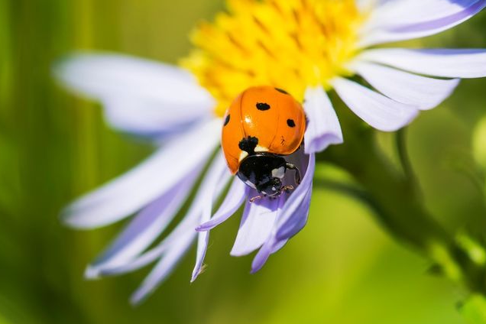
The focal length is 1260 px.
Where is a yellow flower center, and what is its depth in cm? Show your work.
Pixel: (277, 34)
Edge pixels: (192, 71), (354, 1)
Size in pixels = √((354 - 192)² + (71 - 1)²) = 176 px
True size ≈ 1.3 cm
Depth = focal length · true size / size in pixels = 1260 · 1.3 / 176 = 9.3 cm
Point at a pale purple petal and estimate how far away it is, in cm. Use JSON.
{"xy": [453, 59], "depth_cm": 7.8}
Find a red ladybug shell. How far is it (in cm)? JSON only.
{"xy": [262, 124], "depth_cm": 7.8}
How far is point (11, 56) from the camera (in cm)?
10.9
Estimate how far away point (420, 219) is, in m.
0.081
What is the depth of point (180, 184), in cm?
9.1
